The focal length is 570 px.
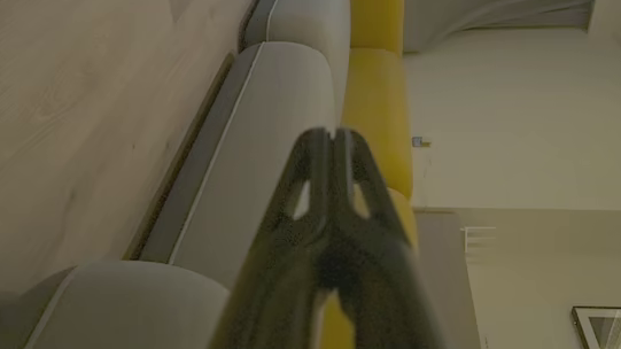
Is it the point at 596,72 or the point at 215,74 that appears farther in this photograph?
the point at 596,72

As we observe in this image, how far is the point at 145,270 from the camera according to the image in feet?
2.53

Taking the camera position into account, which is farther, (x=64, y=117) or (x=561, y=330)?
(x=561, y=330)

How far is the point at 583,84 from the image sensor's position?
3.27 m

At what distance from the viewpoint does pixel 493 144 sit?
286.1cm

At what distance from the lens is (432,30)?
3.69m

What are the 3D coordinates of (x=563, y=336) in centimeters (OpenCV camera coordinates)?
(102.0, 65.3, 233.6)

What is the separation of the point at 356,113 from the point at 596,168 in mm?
1224

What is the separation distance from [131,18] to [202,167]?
37.8cm

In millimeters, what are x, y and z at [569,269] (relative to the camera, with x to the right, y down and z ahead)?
(1181, 430, 2592)

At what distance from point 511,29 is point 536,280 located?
2.06m

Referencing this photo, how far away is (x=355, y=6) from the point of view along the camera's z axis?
9.778 feet

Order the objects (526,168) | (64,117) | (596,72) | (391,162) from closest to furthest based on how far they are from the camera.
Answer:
1. (64,117)
2. (391,162)
3. (526,168)
4. (596,72)

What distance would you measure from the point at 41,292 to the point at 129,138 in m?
0.49

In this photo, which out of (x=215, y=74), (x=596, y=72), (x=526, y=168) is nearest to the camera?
(x=215, y=74)

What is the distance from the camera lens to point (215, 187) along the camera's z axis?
127.4 centimetres

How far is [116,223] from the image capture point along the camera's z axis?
1145 millimetres

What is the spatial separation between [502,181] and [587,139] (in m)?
0.62

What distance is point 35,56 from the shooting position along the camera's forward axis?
0.84 meters

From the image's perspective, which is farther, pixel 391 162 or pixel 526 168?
pixel 526 168

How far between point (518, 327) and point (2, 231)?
2097 mm

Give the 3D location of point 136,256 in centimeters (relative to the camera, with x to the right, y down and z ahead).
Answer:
(-36.6, 16.6, 124.3)

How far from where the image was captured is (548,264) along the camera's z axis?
2.62 meters
